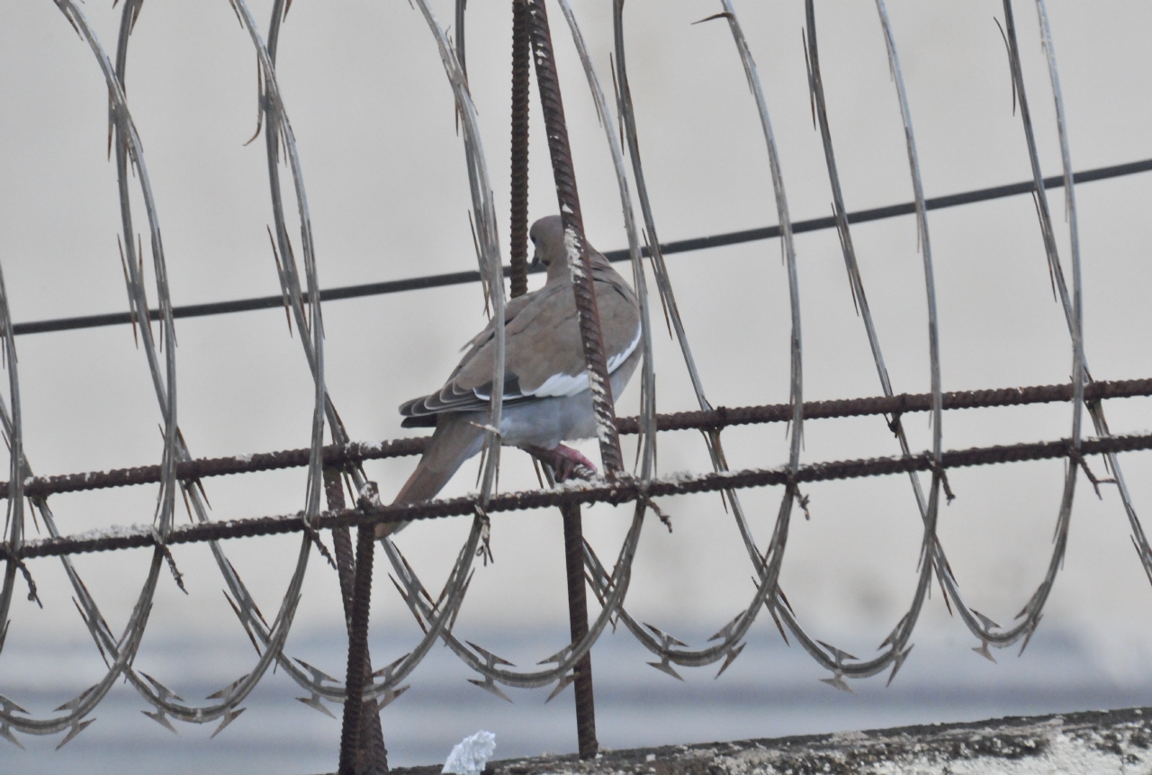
<question>farther from camera: the rusty rebar at <579, 627> or the bird?</question>
<answer>The bird.</answer>
<question>Jaw opening for the vertical rebar post at <346, 592>?</question>
<answer>Around 1.3 cm.</answer>
<question>Does the bird fit in 20 cm of space side to side?</question>
<answer>Yes.</answer>
<question>Estimate how far from the lens the vertical rebar post at <346, 592> is.</question>
<answer>Around 106.3 cm.</answer>
